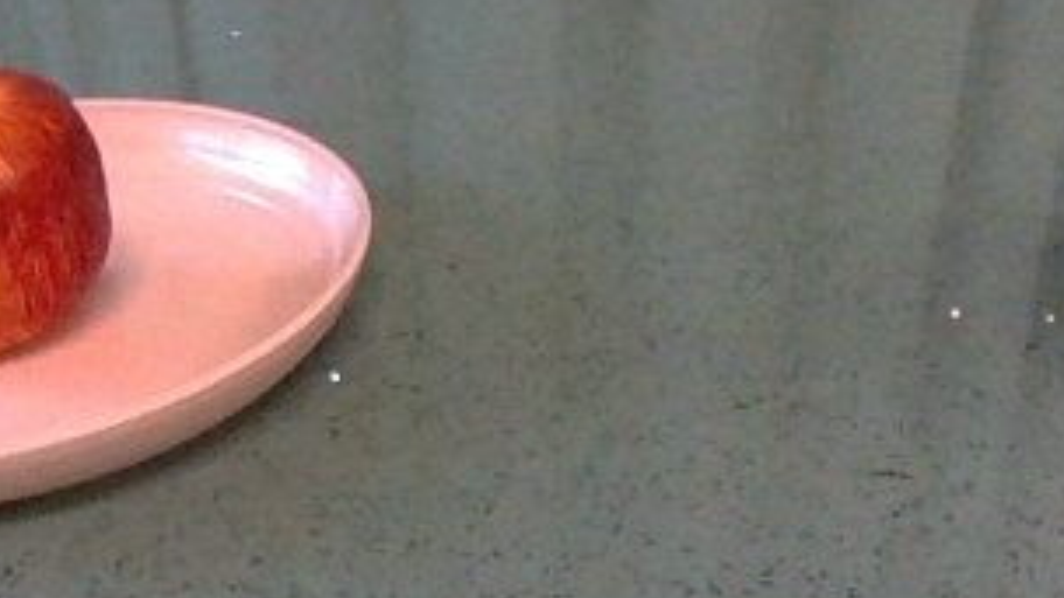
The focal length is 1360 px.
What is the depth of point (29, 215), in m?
0.319
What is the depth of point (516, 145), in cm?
47.6
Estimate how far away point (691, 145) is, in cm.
47.9
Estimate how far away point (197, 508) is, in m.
0.308
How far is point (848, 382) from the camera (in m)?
0.349
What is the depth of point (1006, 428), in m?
0.335
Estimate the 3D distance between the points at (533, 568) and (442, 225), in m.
0.167
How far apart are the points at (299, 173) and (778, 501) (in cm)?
18.4
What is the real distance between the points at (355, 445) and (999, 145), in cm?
27.4
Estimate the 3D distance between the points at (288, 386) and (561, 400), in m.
0.068
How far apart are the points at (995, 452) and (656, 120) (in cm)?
22.1
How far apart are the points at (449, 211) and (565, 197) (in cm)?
3.8
